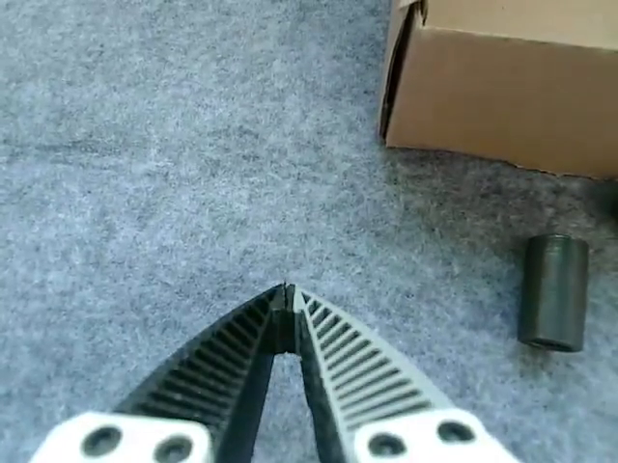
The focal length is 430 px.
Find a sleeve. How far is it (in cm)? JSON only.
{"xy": [554, 288], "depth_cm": 12.9}
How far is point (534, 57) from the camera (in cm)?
11.4
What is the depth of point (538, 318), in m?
0.128
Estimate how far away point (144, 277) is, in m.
0.149
